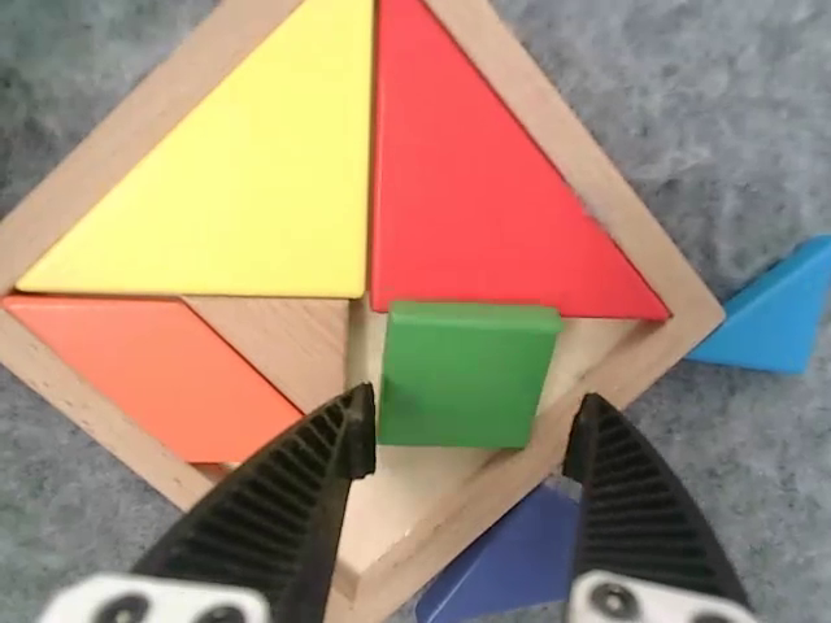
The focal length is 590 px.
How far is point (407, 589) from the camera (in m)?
0.149
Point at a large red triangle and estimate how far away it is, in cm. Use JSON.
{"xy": [482, 194], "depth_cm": 12.9}
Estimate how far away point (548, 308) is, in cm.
13.4
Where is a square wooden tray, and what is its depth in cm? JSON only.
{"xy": [136, 130], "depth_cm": 11.5}
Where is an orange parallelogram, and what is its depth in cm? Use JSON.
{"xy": [155, 371], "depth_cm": 12.6}
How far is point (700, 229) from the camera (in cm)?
15.0
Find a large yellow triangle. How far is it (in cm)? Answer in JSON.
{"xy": [247, 168], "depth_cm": 11.9}
